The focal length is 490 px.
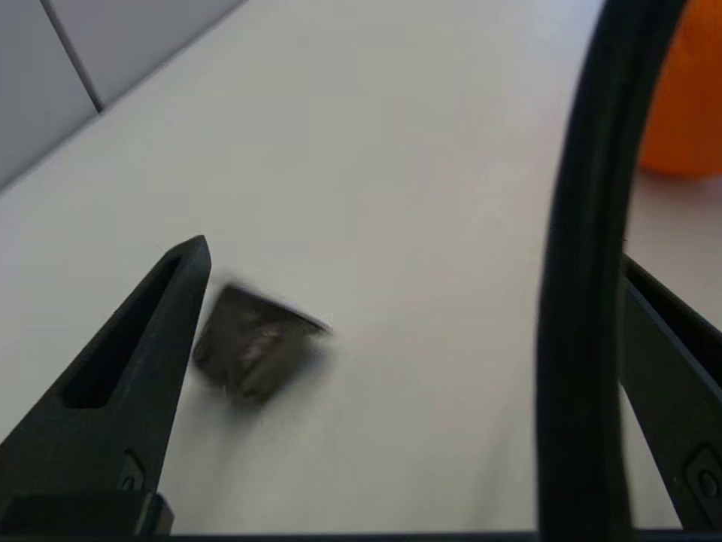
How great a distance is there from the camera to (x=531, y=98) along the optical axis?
0.741 feet

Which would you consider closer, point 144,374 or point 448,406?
point 144,374

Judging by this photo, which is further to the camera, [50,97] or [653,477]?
[50,97]

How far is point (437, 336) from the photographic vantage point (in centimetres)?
15.0

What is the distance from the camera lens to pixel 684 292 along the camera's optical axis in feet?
0.510

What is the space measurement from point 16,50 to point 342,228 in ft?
0.487

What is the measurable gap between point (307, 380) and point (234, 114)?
0.471 feet

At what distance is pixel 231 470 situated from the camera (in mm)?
128

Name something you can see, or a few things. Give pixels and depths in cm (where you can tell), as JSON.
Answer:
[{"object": "black cable", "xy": [583, 301]}, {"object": "capsule", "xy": [255, 347], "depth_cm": 13.4}]

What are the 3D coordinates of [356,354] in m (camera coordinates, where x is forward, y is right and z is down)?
(0.148, -0.002, 0.025)

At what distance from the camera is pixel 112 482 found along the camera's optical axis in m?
0.067

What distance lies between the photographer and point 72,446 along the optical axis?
6.5 centimetres

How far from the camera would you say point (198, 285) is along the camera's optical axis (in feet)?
0.371

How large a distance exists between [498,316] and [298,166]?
10.4 centimetres

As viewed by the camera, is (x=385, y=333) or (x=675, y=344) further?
(x=385, y=333)

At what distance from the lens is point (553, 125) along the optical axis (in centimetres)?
21.2

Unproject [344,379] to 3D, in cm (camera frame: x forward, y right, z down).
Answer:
(14.3, -0.5, 3.2)

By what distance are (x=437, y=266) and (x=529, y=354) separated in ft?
0.139
